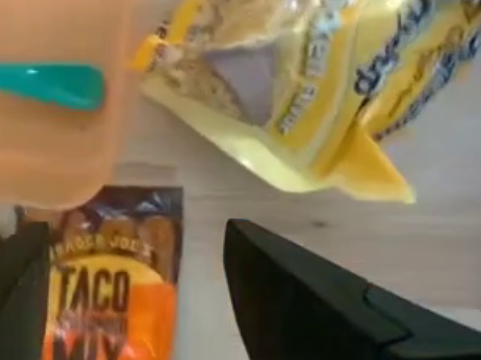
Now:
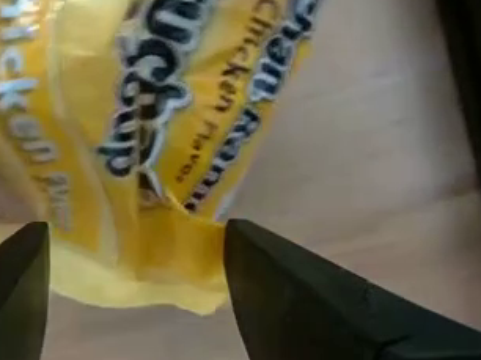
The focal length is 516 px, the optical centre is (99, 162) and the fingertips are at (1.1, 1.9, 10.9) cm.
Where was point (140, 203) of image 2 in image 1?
[353, 121]
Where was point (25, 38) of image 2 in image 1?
[343, 4]
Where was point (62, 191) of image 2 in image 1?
[305, 99]
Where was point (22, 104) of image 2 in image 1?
[328, 35]
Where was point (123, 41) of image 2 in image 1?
[400, 18]
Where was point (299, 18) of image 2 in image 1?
[471, 47]
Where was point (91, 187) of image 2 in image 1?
[332, 99]
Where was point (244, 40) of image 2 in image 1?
[437, 46]
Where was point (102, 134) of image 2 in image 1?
[364, 63]
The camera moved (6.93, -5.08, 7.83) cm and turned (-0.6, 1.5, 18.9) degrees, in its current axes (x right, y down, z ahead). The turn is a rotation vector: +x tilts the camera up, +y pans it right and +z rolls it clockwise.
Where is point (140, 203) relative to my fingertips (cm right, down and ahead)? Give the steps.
Match in image 1: (353, 121)
Lens distortion: small
Corrected for the turn = (353, 121) rotated by (0.6, -1.5, -18.9) degrees = (310, 39)
Disparity in x = 310 − 140 = 170 px
Pixels from centre = 310 − 99 = 211 px
Depth = (focal length × move right − pixels from centre × move ahead) / disparity = (516 × 6.93 − 211 × 7.83) / 170 = (3575.88 − 1652.13) / 170 = 1923.75 / 170 = 11.3 cm
Right of the camera = (x − centre x) × depth / focal length = (140 − 99) × 11.3 / 516 = 0.9 cm
Down from the camera = (y − centre y) × depth / focal length = (203 − 162) × 11.3 / 516 = 0.9 cm
From the fingertips = (right, down, depth) − fingertips = (0.9, 0.9, 11.3) − (1.1, 1.9, 10.9) = (-0.2, -1.0, 0.4) cm
Would closing now pinch that exact spot? maybe
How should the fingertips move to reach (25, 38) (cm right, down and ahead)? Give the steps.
Match in image 1: (343, 4)
Lens distortion: small
Corrected for the turn = (343, 4) rotated by (0.6, -1.5, -18.9) degrees = (263, -68)
Disparity in x = 263 − 25 = 238 px
Pixels from centre = 263 − 99 = 164 px
Depth = (focal length × move right − pixels from centre × move ahead) / disparity = (516 × 6.93 − 164 × 7.83) / 238 = (3575.88 − 1284.12) / 238 = 2291.76 / 238 = 9.6 cm
Right of the camera = (x − centre x) × depth / focal length = (25 − 99) × 9.6 / 516 = -1.4 cm
Down from the camera = (y − centre y) × depth / focal length = (38 − 162) × 9.6 / 516 = -2.3 cm
From the fingertips = (right, down, depth) − fingertips = (-1.4, -2.3, 9.6) − (1.1, 1.9, 10.9) = (-2.5, -4.2, -1.3) cm
Would closing now pinch that exact spot? no
